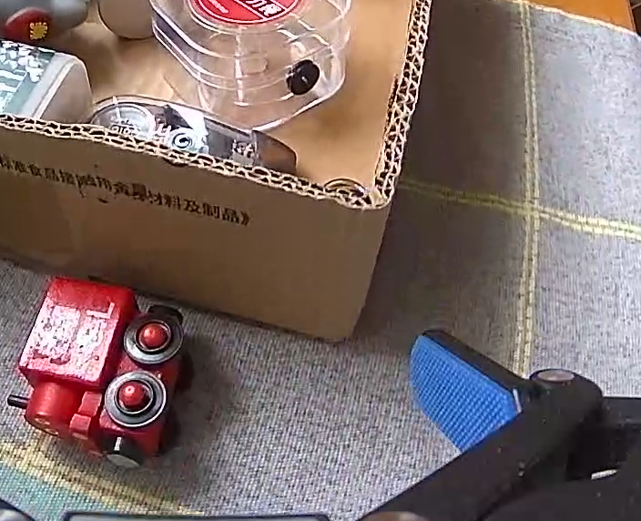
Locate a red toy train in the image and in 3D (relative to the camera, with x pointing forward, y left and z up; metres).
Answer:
(100,379), at (0.194, 0.064, -0.037)

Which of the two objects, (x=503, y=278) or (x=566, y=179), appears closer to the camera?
(x=503, y=278)

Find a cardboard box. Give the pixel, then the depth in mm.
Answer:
(127,206), 195 mm

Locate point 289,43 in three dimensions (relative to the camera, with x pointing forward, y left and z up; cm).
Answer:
(24.9, 1.0, 8.2)

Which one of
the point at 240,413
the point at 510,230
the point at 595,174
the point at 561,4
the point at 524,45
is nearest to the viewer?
the point at 240,413

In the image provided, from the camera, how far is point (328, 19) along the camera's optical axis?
0.25 m

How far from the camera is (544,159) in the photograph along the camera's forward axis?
0.30 meters

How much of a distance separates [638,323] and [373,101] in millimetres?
148

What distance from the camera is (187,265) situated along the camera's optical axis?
0.21m

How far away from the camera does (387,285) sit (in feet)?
0.84

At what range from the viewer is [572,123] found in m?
0.32

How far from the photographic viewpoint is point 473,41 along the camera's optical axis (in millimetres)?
348

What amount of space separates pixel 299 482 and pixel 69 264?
111mm

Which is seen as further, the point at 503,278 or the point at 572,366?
the point at 503,278

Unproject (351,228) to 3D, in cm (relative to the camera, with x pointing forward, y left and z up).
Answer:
(18.2, -0.8, 0.9)

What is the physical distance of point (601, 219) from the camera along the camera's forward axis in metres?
0.28

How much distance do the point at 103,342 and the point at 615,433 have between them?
0.507 feet

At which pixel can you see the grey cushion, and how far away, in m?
[519,278], 0.263 m

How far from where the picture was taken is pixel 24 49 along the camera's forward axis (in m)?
0.23

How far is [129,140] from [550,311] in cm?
17.1
